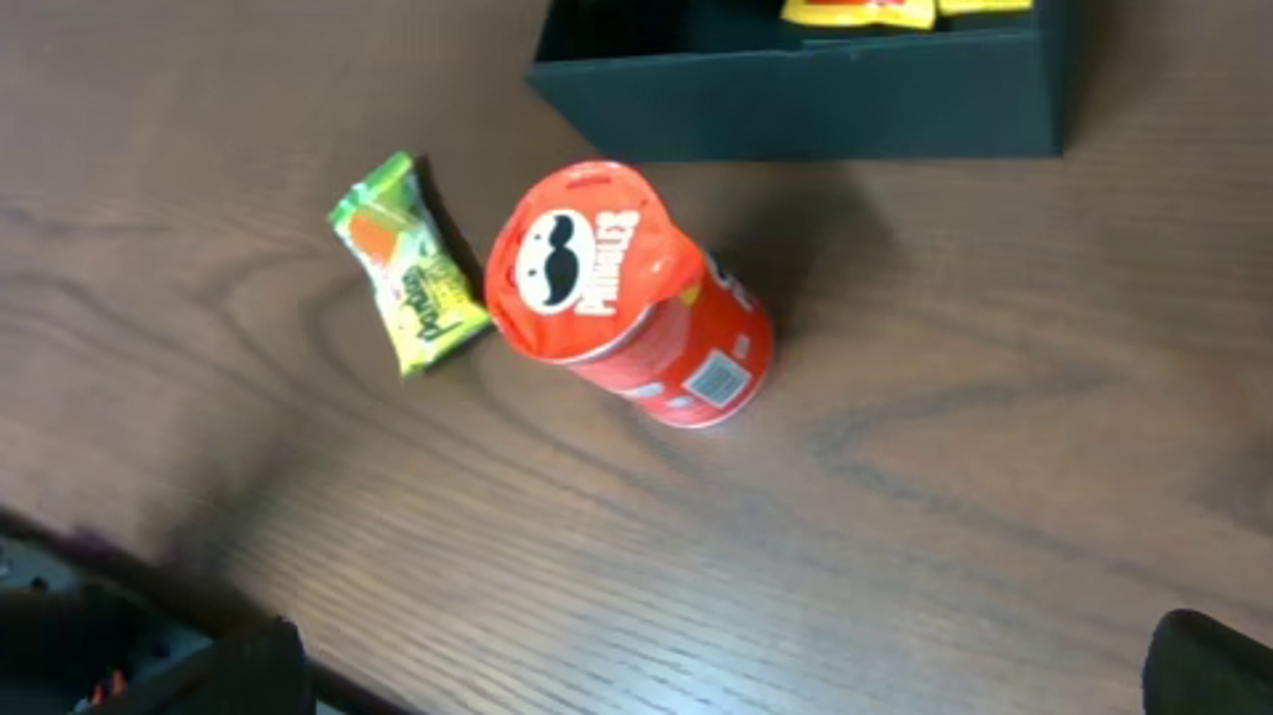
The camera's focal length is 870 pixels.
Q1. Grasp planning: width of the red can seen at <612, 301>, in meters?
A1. Around 0.055 m across.

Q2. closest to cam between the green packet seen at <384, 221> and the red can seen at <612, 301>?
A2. the red can

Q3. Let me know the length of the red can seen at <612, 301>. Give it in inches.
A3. close to 4.5 in

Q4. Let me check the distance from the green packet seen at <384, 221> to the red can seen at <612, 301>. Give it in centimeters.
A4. They're about 22.2 cm apart.

